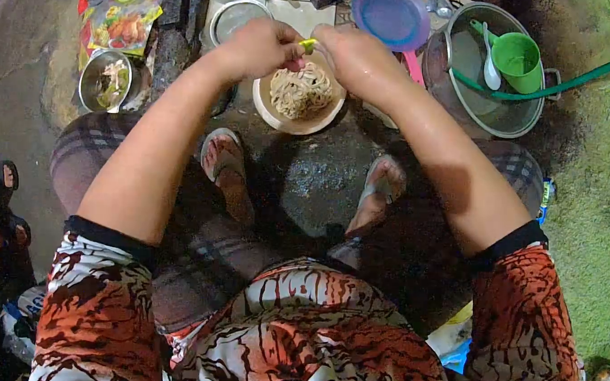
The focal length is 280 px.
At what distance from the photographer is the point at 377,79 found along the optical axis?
0.906ft

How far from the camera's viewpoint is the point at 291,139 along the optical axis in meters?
0.70

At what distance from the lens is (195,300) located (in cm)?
32.9

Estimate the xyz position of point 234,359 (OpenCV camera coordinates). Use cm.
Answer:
(-5.4, 13.3, 18.5)

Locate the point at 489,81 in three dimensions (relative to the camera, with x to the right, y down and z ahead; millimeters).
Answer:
(468, -284, 549)

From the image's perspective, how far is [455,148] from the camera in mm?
259

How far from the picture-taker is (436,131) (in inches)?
10.39

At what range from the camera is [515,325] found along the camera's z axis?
168 mm

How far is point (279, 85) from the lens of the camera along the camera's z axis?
2.243 feet

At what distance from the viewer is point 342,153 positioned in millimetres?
694

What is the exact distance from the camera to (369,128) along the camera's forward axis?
729 mm

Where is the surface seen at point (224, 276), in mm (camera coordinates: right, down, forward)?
(-109, 117, 354)
